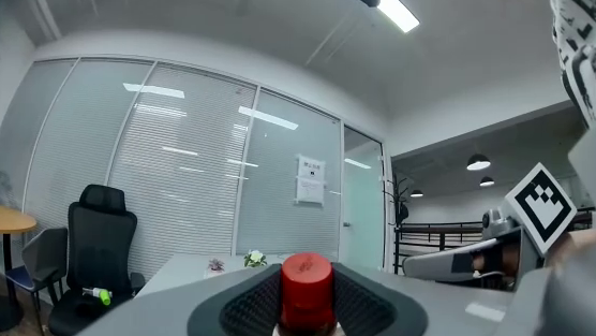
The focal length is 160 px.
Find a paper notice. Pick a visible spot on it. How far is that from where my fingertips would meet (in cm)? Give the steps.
Where the fingertips would meet: pixel (319, 261), depth ≈ 11.0 cm
Paper notice: pixel (310, 180), depth ≈ 163.3 cm
Forward = object depth - fingertip depth = 163.3 - 11.0 = 152.3 cm
Right of the fingertips ≈ 1.5 cm
Down from the fingertips ≈ -11.5 cm
Total distance = √(forward² + right² + down²) = √(152.3² + 1.5² + (-11.5)²) = 152.7 cm
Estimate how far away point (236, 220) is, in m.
1.202
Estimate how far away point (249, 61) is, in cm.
147.0
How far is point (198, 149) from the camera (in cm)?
113.3
